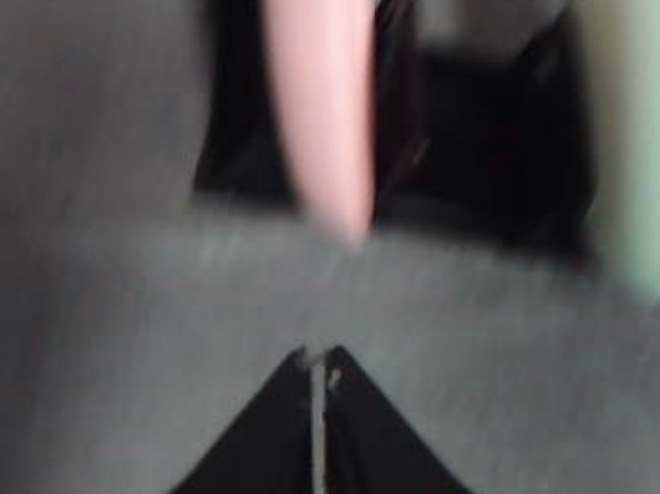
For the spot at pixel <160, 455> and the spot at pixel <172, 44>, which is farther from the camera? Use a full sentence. Of the spot at pixel <160, 455> and the spot at pixel <172, 44>, the one with the larger depth is the spot at pixel <172, 44>.
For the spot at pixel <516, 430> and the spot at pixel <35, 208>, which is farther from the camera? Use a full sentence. Of the spot at pixel <516, 430> and the spot at pixel <35, 208>, the one with the larger depth is the spot at pixel <516, 430>.
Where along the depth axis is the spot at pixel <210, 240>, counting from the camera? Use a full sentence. From the lens, the spot at pixel <210, 240> is about 0.395 m away.
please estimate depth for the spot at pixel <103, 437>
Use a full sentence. Looking through the camera, the spot at pixel <103, 437> is about 0.350 m away.
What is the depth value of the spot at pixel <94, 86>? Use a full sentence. The spot at pixel <94, 86> has a depth from the camera of 0.391 m.
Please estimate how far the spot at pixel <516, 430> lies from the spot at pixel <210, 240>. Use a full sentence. In the real scene, the spot at pixel <516, 430> and the spot at pixel <210, 240> are separated by 0.177 m, point to point.
